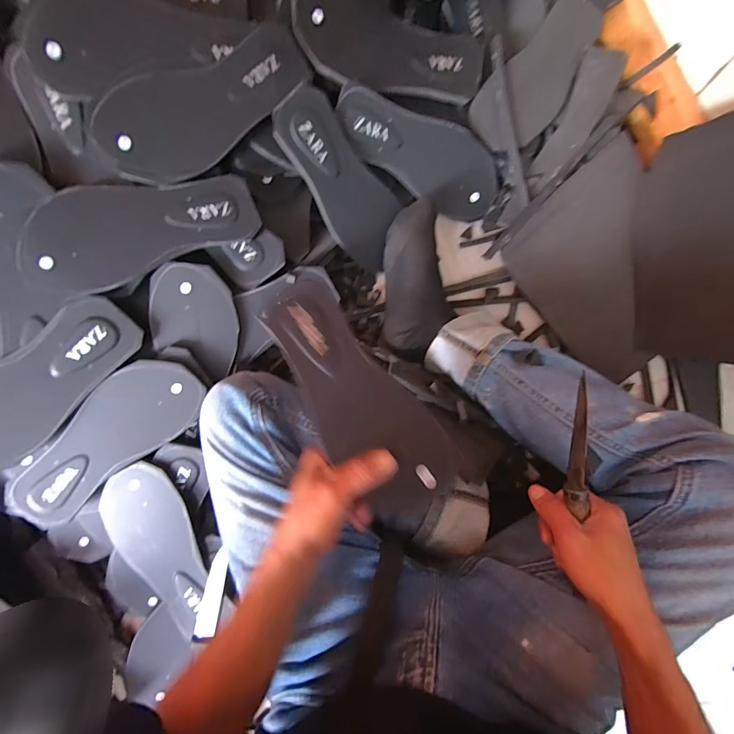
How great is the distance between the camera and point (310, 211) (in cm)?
49.8

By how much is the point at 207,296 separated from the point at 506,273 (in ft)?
1.312

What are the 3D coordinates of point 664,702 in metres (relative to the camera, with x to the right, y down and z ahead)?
(0.218, 0.246, 0.261)

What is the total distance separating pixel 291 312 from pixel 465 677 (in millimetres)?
385

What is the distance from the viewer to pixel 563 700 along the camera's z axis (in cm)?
33.9

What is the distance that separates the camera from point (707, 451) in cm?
33.4

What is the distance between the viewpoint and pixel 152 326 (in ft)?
1.437

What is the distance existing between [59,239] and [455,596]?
22.29 inches

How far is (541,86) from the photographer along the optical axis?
19.52 inches

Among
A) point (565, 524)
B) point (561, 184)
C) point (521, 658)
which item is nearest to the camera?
point (565, 524)

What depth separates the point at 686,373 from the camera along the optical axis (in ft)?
1.617

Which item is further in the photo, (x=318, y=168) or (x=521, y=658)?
(x=318, y=168)

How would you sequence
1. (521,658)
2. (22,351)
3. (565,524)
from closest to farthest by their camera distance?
1. (565,524)
2. (521,658)
3. (22,351)

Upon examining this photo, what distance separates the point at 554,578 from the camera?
1.177 feet

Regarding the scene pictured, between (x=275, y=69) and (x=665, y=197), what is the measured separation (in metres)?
0.504

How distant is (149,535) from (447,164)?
25.18 inches

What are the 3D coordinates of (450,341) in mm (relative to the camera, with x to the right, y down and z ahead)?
(107, -33, 461)

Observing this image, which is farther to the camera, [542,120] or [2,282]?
[542,120]

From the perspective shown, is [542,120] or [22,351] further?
[542,120]

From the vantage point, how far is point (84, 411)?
425mm

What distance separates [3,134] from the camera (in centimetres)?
37.0

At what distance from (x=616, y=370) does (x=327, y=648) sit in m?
0.497

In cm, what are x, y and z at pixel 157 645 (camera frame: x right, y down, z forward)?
(-27.7, 36.8, 47.2)
